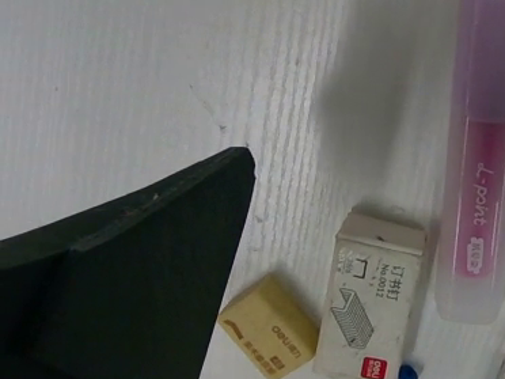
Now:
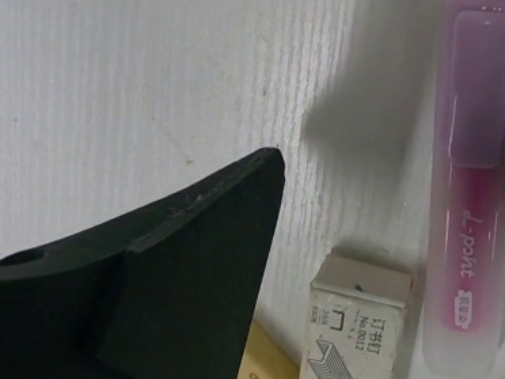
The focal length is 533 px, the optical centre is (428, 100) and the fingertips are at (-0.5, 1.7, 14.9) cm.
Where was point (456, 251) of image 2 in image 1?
[470, 201]
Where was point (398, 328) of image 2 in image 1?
[416, 274]
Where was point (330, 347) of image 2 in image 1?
[352, 295]
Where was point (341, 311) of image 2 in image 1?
[364, 260]
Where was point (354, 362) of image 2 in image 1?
[374, 309]
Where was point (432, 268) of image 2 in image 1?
[447, 219]
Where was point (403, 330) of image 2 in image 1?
[419, 279]
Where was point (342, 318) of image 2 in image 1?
[365, 266]
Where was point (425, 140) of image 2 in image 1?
[437, 106]
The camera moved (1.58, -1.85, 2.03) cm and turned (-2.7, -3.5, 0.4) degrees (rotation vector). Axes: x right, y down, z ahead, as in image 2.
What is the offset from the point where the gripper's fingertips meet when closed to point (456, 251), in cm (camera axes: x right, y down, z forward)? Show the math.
In image 1: (470, 201)
Lens distortion: small
Without the rotation = (470, 201) rotated by (2.7, 3.5, -0.4) degrees = (503, 175)
Parallax in y = 175 − 251 = -76 px
Pixels from centre = 175 − 100 = 75 px
Depth = (focal length × move down − pixels from centre × move ahead) / parallax = (533 × (-1.85) − 75 × 2.03) / (-76) = (-986.05 − 152.25) / (-76) = -1138.3 / (-76) = 15.0 cm
Right of the camera = (x − centre x) × depth / focal length = (456 − 428) × 15.0 / 533 = 0.8 cm
Down from the camera = (y − centre y) × depth / focal length = (251 − 100) × 15.0 / 533 = 4.2 cm
Offset = (right, down, depth) − fingertips = (0.8, 4.2, 15.0) − (-0.5, 1.7, 14.9) = (1.3, 2.5, 0.1) cm
Between the fingers? maybe
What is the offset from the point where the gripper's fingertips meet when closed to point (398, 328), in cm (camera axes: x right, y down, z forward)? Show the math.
In image 1: (416, 274)
Lens distortion: small
Without the rotation = (416, 274) rotated by (2.7, 3.5, -0.4) degrees = (450, 247)
Parallax in y = 247 − 328 = -81 px
Pixels from centre = 247 − 100 = 147 px
Depth = (focal length × move down − pixels from centre × move ahead) / parallax = (533 × (-1.85) − 147 × 2.03) / (-81) = (-986.05 − 298.41) / (-81) = -1284.46 / (-81) = 15.9 cm
Right of the camera = (x − centre x) × depth / focal length = (398 − 428) × 15.9 / 533 = -0.9 cm
Down from the camera = (y − centre y) × depth / focal length = (328 − 100) × 15.9 / 533 = 6.8 cm
Offset = (right, down, depth) − fingertips = (-0.9, 6.8, 15.9) − (-0.5, 1.7, 14.9) = (-0.4, 5.1, 1.0) cm
Between the fingers? no
